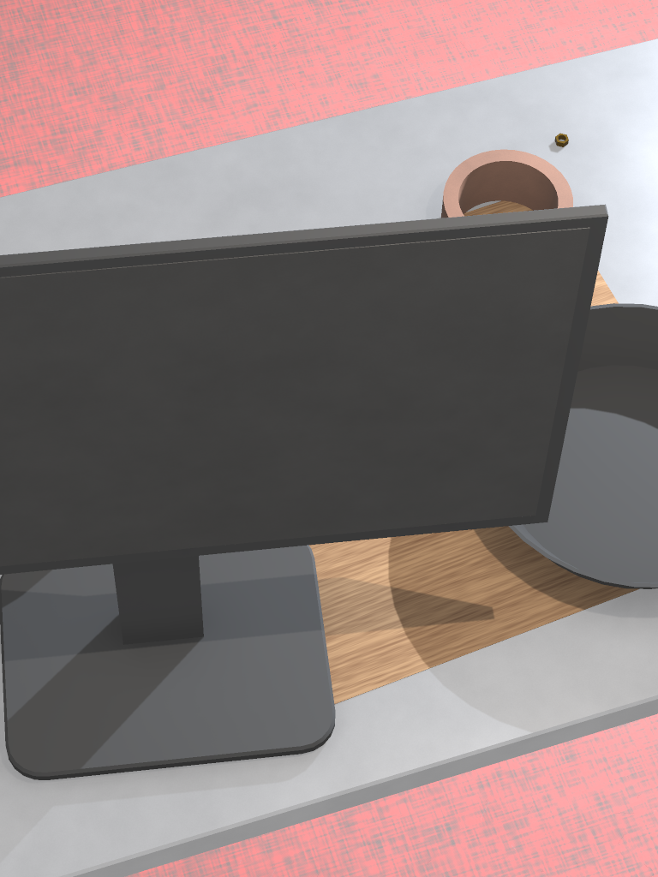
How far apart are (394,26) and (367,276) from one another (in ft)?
6.339

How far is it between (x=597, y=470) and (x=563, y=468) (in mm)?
25

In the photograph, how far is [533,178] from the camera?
5.495 ft

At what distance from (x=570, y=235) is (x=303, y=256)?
0.141 metres

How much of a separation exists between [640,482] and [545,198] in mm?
253

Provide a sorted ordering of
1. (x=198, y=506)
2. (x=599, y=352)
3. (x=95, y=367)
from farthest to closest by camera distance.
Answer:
(x=599, y=352), (x=198, y=506), (x=95, y=367)

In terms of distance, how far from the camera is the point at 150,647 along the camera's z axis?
58.08 inches

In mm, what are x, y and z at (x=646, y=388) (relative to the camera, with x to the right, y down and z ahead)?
(235, -37, 1608)

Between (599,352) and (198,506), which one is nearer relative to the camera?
(198,506)

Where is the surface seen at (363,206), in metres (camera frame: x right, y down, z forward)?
(0.027, -0.182, 1.703)

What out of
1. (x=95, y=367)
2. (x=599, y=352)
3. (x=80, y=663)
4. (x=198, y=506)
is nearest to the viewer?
(x=95, y=367)

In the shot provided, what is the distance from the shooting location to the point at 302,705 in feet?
4.769

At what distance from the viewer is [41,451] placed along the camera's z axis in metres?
1.248

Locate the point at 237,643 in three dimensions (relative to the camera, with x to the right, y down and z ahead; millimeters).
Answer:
(-62, 140, 1478)

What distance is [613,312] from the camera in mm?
1599

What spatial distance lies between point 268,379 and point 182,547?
0.184 metres

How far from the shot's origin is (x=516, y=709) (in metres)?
1.466

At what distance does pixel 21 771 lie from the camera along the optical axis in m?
1.426

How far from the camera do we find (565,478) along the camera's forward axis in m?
1.563

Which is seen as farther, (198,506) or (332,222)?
(332,222)

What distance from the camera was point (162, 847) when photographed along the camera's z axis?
1409 millimetres

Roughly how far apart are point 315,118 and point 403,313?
5.836 feet

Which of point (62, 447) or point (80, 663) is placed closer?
point (62, 447)
